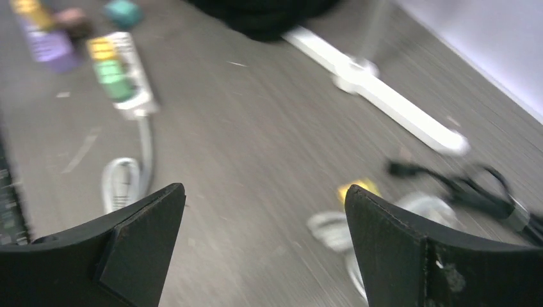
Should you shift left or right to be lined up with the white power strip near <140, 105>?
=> left
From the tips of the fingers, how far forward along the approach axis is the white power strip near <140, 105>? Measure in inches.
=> ~10 inches
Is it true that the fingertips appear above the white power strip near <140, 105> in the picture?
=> no
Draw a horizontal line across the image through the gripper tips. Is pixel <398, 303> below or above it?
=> below
